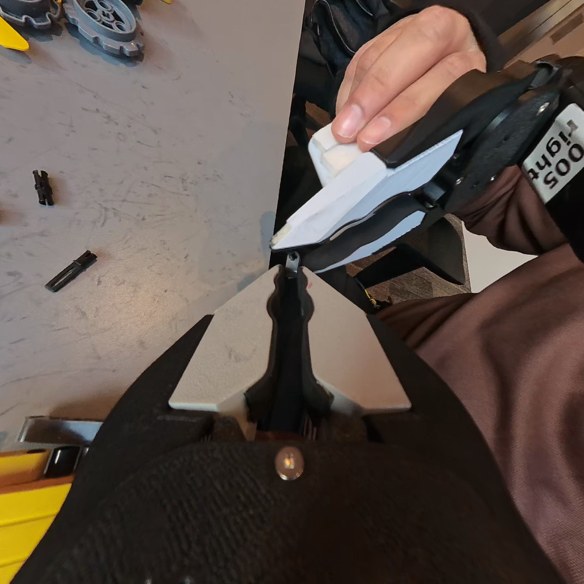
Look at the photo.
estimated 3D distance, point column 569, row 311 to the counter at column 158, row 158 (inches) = 12.9
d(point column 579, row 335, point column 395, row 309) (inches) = 7.0
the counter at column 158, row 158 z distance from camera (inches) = 6.1
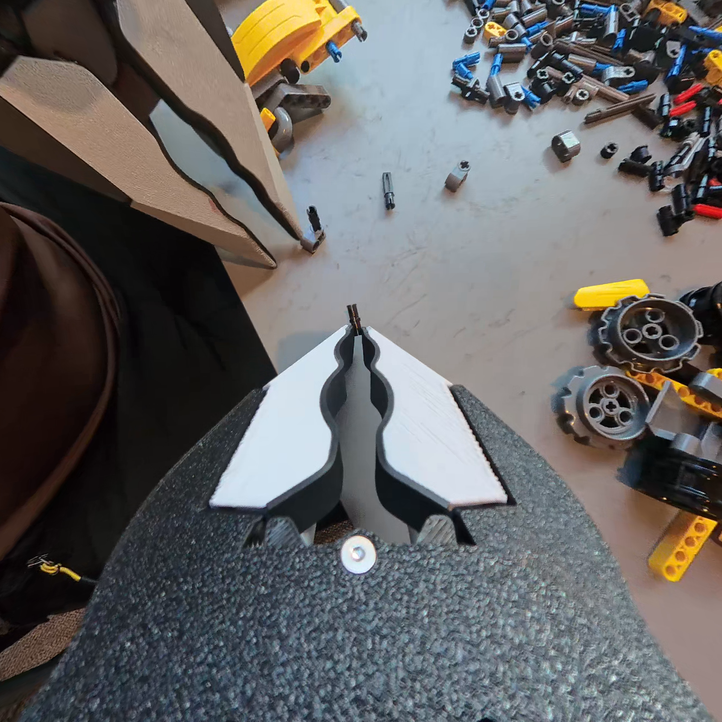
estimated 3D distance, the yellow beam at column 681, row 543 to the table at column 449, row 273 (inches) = 6.5
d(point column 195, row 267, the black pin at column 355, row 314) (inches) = 13.4
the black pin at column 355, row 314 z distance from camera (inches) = 5.9
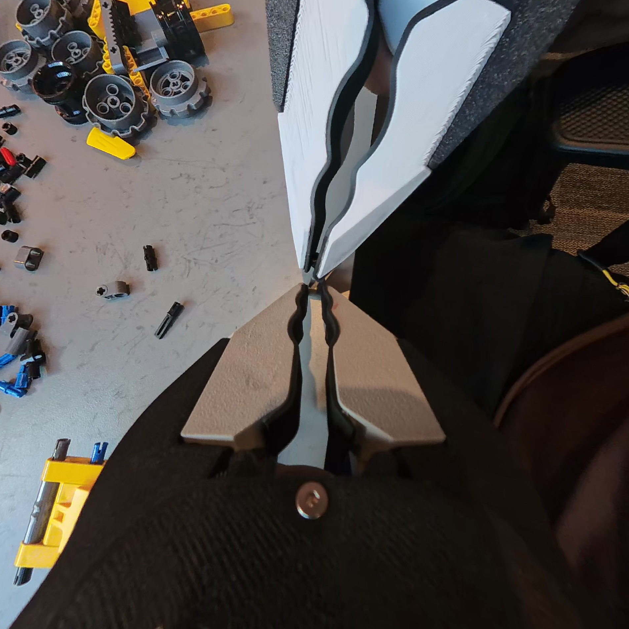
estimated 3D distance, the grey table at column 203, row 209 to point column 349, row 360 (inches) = 5.7
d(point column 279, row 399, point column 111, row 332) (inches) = 5.6
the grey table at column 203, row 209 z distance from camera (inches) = 6.8
